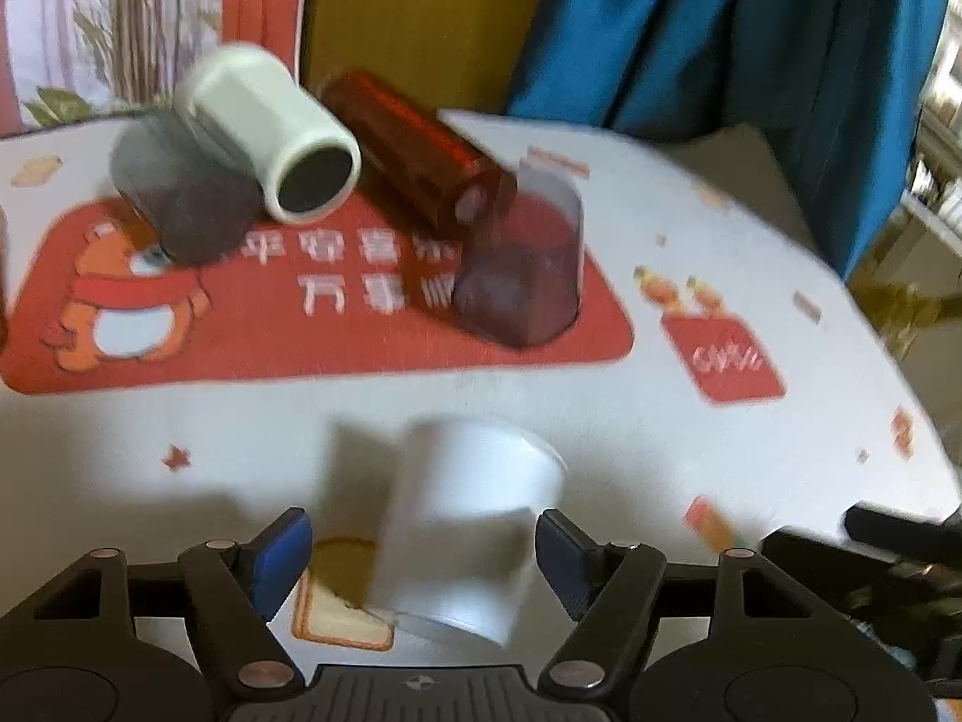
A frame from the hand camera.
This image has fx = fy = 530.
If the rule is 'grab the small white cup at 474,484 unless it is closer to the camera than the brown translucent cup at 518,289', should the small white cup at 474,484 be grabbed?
No.

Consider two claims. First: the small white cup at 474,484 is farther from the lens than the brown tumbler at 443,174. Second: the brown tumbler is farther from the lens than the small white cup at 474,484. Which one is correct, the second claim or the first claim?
The second claim.

